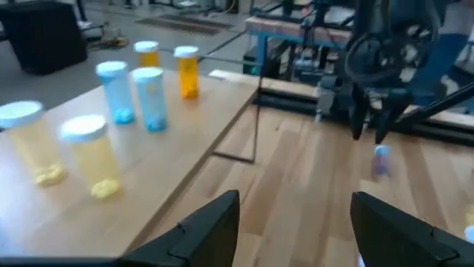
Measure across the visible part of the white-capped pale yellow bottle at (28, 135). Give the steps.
Real span ≈ 6.7 cm
Edges: (16, 101), (46, 185)
Span in pixels = √((46 - 16)² + (185 - 101)²) = 89 px
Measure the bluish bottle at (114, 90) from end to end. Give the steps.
Real span ≈ 6.5 cm
Edges: (110, 61), (120, 123)
Span in pixels = √((120 - 110)² + (123 - 61)²) = 63 px
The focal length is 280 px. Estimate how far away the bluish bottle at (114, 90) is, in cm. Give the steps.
Depth = focal length × real span / span in pixels = 280 × 6.5 / 63 = 28.9 cm
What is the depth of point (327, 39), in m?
1.535
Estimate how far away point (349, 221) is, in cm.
41.4
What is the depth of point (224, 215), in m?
0.081
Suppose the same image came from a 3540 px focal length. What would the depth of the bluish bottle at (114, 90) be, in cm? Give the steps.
Depth = focal length × real span / span in pixels = 3540 × 6.5 / 63 = 365.2 cm
